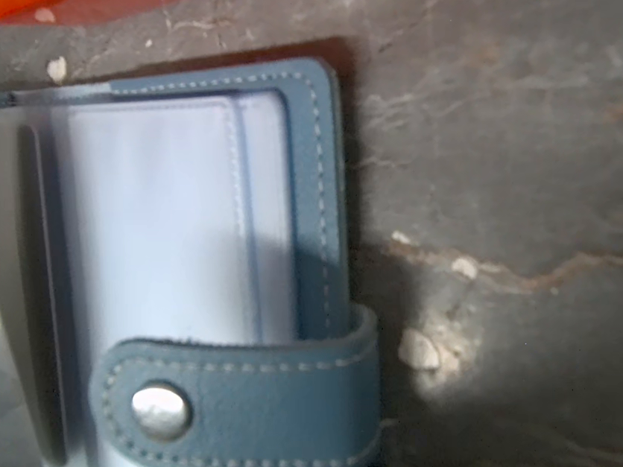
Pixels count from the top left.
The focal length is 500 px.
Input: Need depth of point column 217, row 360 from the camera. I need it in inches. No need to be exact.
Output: 3
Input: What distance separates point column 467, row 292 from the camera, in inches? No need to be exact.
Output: 3
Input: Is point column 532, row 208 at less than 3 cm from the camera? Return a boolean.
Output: false
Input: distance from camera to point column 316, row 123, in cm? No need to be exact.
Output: 9
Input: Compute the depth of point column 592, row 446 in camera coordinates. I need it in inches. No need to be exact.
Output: 3
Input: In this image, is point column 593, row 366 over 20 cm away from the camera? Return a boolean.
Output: false
